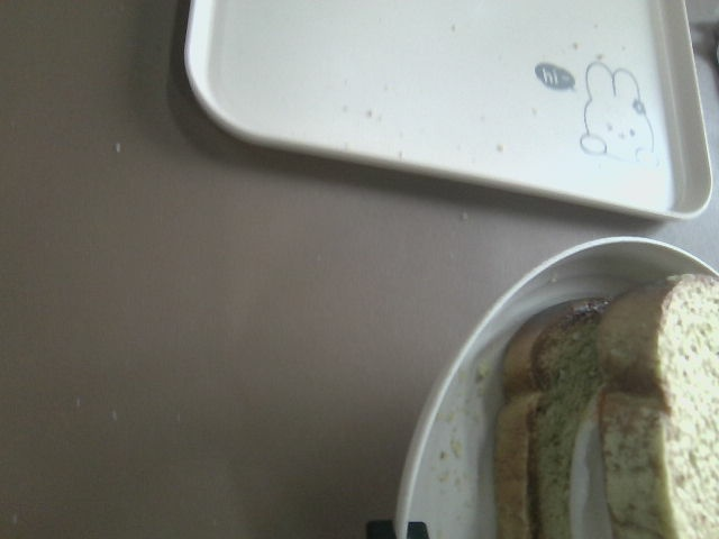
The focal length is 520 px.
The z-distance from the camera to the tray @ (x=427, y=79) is 27 centimeters.
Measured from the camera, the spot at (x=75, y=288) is 20 centimeters away.
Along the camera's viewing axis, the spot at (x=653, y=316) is 15 centimeters out.
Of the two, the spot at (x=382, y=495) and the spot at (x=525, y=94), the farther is the spot at (x=525, y=94).
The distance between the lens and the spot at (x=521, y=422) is 17 centimeters.
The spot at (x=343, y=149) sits 24 centimeters from the camera.
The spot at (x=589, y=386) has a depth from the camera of 16 centimeters.
